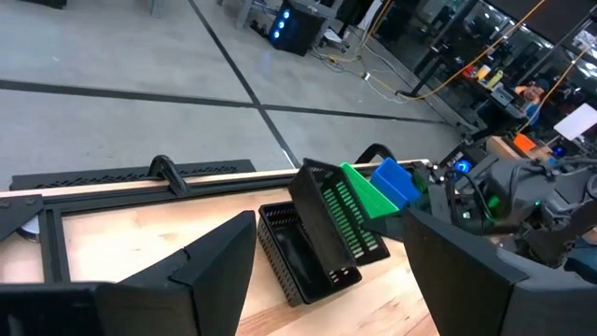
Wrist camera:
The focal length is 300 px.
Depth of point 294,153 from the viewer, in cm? That's 219.6 centimetres.
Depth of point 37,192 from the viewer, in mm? Point 37,192 sits about 355 millimetres away.
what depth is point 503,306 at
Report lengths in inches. Roughly 2.4 inches.
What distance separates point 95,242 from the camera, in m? Its depth is about 0.364 metres.
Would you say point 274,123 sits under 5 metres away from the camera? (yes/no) Yes.
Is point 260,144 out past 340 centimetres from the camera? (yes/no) No.
